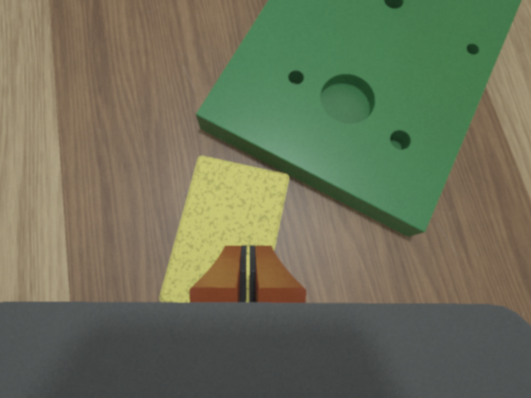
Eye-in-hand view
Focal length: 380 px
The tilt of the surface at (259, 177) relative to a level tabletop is 0 deg.
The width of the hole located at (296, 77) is 1 centimeter.
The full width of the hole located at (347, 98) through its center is 4 centimeters.
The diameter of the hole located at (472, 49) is 1 centimeter.
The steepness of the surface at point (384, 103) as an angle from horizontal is 0 deg.
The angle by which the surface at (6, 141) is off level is 0 deg.
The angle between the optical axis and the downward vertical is 13 deg.
